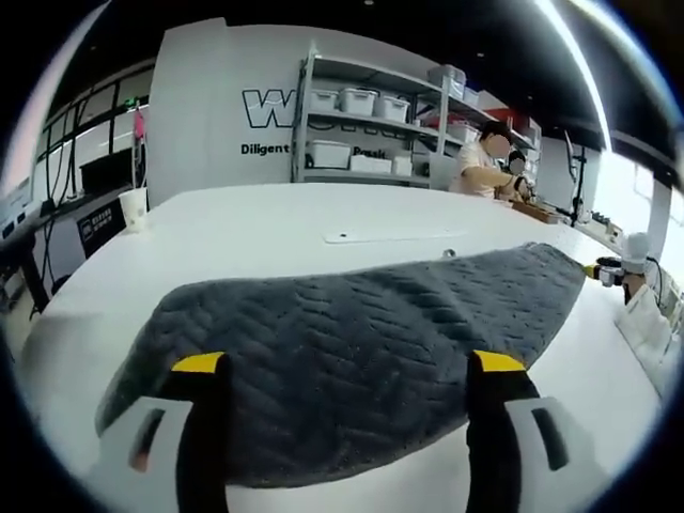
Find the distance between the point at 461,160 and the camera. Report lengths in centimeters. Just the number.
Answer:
124.4
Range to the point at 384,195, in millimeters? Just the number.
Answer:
734
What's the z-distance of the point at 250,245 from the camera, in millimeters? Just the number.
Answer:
299
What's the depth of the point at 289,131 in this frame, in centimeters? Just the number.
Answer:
218.6
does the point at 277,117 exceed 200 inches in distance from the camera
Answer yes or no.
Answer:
no
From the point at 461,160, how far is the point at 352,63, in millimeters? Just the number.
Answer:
1379
